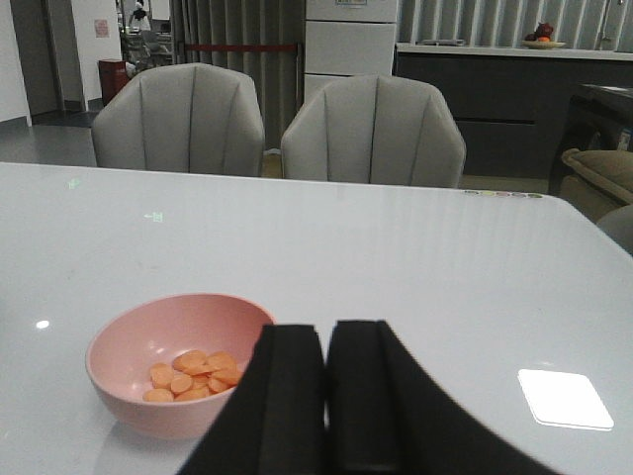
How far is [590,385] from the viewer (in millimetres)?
410

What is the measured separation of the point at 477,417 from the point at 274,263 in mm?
301

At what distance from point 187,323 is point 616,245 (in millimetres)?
582

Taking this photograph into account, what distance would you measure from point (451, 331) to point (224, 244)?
31.5 cm

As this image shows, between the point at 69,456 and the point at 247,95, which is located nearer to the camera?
the point at 69,456

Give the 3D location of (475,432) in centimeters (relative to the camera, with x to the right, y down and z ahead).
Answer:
(2.4, 3.1, 7.3)

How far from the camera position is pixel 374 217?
0.749m

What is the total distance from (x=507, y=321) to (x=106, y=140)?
1.100 meters

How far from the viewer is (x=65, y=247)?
0.628 m

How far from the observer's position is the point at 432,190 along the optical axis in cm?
87.4

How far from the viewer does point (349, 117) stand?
1257 mm

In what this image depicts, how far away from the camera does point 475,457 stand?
0.220 ft

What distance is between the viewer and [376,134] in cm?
126.3

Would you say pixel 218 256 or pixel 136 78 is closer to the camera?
pixel 218 256

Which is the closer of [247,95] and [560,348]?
[560,348]

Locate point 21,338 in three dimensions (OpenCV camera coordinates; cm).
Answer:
(-26.6, 10.3, 44.8)

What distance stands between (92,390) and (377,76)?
1092mm

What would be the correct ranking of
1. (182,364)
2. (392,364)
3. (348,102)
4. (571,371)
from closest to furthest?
(392,364), (182,364), (571,371), (348,102)

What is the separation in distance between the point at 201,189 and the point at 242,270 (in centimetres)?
31.8

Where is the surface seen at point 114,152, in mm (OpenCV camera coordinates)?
(-517, -190, 1274)

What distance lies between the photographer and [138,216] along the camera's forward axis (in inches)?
28.88

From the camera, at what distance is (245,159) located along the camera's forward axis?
125.6 centimetres

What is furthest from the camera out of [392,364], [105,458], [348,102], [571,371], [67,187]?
[348,102]
